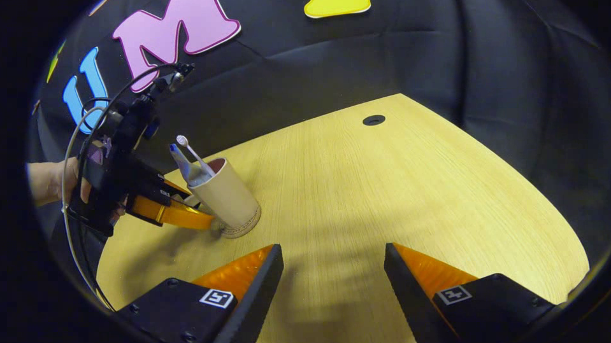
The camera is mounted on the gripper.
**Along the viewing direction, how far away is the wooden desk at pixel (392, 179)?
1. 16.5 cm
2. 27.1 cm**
2

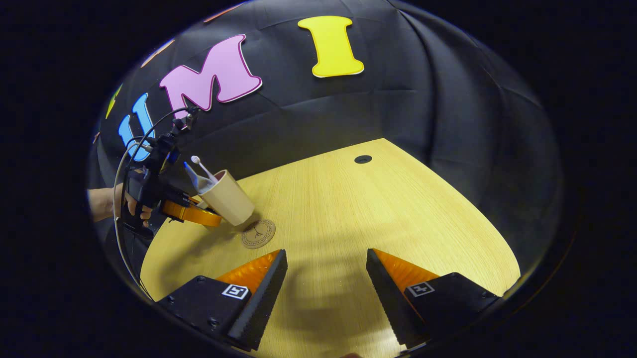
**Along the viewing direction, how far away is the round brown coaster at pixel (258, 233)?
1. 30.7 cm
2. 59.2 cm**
1

